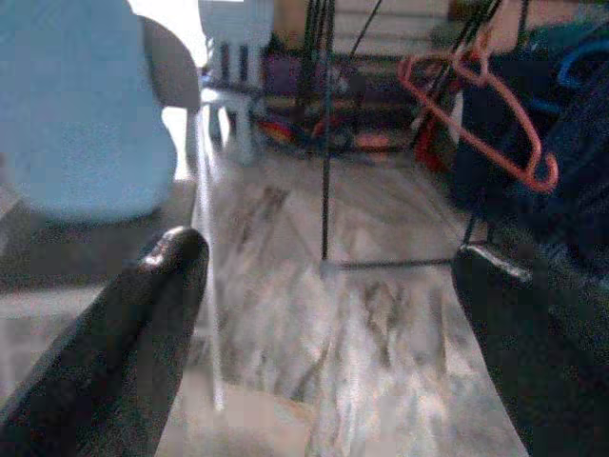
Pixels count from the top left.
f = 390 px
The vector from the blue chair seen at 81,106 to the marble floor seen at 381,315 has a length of 863 mm.
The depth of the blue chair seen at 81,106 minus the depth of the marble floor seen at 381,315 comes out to -449 mm.
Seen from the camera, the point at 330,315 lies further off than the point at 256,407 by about 212 mm.
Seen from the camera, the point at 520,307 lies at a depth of 75 mm.
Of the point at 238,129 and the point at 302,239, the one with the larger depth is the point at 238,129.
